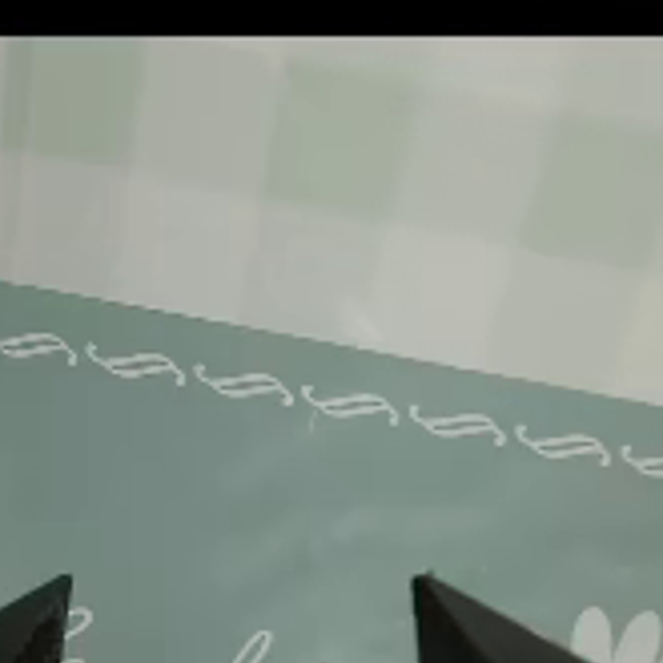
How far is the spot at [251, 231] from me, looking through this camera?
around 0.283 meters
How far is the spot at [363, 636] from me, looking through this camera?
around 0.318 meters
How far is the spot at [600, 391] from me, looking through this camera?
around 0.302 meters
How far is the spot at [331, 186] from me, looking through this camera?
around 0.282 meters
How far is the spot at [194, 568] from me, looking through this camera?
around 0.307 meters
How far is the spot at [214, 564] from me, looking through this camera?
around 0.307 meters
